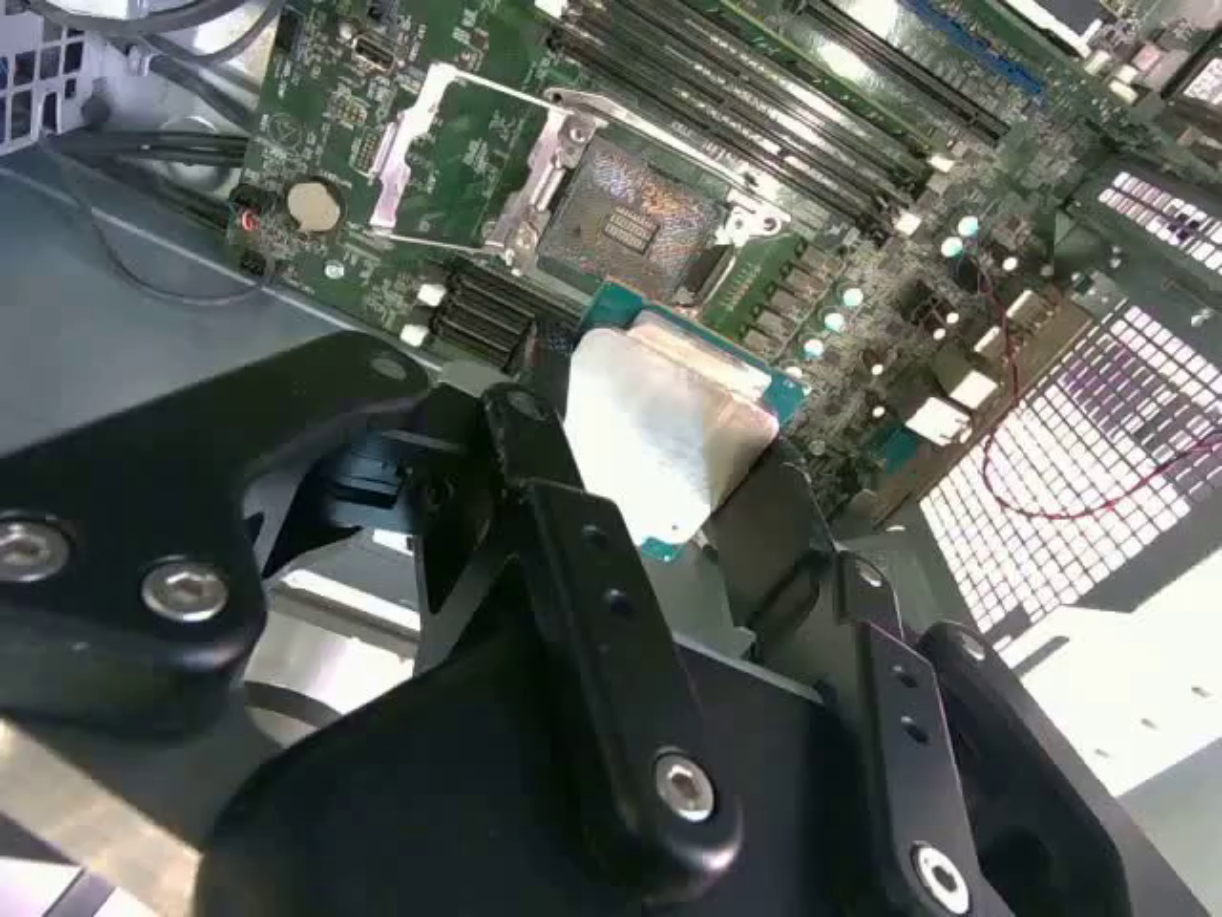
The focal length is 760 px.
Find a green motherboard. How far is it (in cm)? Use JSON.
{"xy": [825, 180], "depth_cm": 28.6}
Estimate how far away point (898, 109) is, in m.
0.271
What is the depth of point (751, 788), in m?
0.073
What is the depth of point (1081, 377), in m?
0.276
